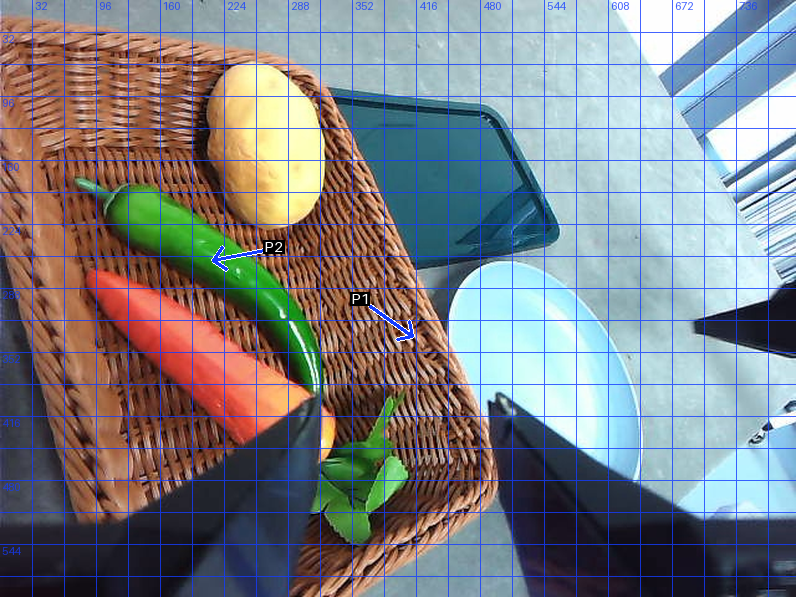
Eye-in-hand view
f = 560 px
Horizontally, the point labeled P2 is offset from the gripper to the left.
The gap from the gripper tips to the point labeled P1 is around 193 mm.
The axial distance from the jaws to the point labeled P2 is 163 mm.
